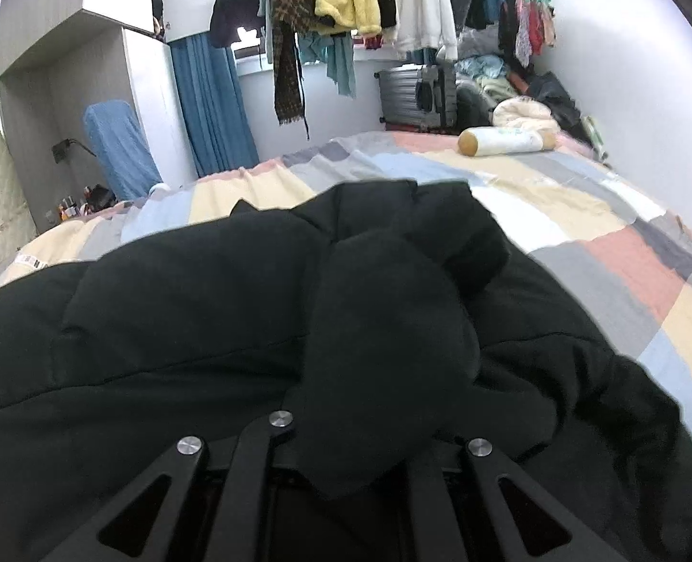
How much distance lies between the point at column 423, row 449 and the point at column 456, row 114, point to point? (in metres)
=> 1.896
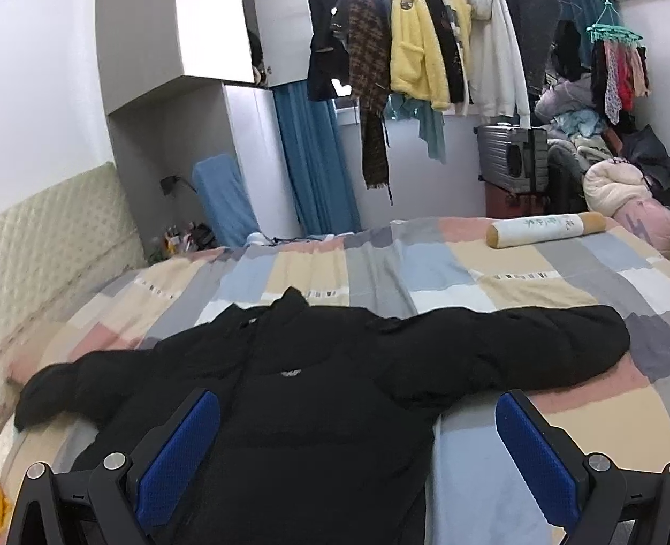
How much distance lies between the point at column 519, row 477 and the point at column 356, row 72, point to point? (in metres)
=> 1.274
